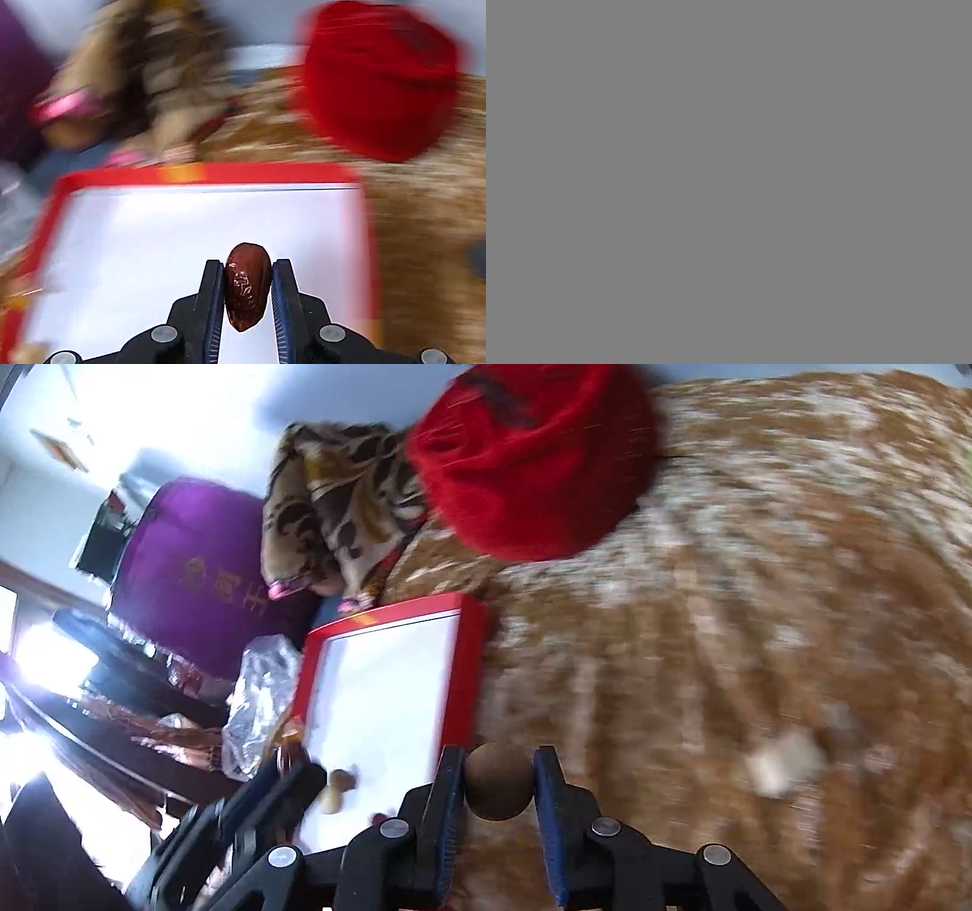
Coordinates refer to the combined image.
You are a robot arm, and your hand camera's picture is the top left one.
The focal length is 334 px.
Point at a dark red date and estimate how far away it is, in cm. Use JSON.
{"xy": [243, 288], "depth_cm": 11.5}
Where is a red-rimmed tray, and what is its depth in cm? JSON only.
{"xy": [204, 172], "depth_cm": 25.6}
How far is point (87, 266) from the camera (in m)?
0.24
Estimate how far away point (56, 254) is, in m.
0.25
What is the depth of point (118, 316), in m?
0.21
